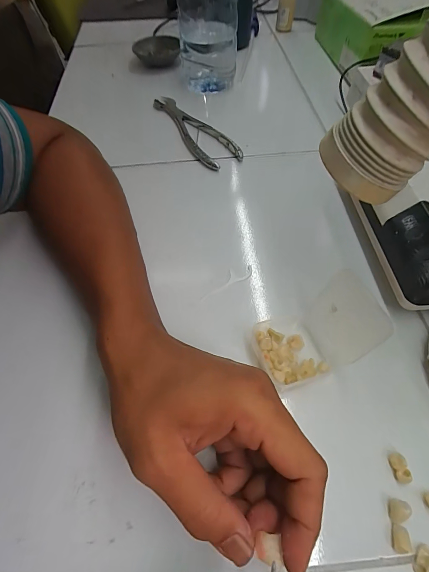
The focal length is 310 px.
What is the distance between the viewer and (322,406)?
22.1 centimetres

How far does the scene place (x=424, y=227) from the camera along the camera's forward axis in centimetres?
24.3

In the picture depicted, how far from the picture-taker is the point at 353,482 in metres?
0.203

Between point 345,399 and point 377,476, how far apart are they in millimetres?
50

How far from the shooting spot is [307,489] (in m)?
0.150

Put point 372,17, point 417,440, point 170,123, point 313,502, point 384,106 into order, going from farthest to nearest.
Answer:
point 170,123 → point 372,17 → point 417,440 → point 384,106 → point 313,502

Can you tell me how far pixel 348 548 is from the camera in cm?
18.6

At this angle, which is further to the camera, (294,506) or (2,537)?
(2,537)

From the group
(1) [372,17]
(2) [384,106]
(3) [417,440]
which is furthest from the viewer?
(1) [372,17]

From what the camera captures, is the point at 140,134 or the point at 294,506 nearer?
the point at 294,506

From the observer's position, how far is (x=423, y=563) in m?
0.179

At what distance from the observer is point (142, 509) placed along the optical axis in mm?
199

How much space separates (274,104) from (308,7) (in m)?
0.292

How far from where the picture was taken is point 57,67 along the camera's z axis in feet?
2.500

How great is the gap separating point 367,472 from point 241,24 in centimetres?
68.5

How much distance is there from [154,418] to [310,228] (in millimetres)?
328

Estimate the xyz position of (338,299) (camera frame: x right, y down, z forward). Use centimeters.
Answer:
(9.3, 1.0, 23.2)

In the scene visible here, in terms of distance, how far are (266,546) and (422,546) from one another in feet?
0.342

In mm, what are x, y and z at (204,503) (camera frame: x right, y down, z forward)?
(-5, 107, 152)

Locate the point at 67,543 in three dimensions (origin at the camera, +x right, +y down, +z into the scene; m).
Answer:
(-0.092, 0.160, 0.192)

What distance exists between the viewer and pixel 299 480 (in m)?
0.152

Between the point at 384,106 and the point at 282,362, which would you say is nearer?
the point at 384,106

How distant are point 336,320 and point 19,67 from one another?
0.896m
